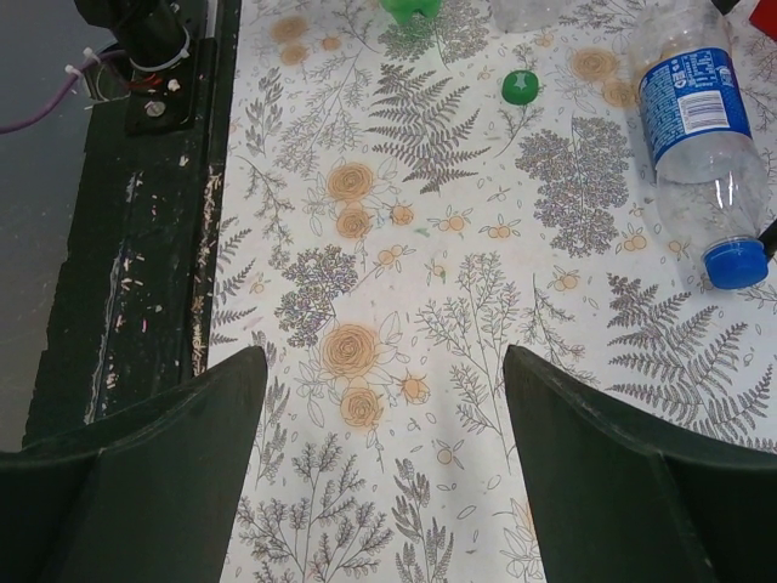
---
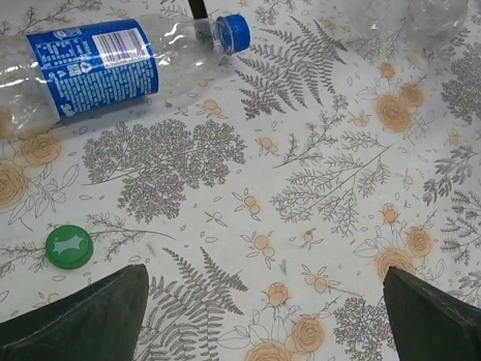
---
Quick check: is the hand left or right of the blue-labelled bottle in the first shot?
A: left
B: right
A: left
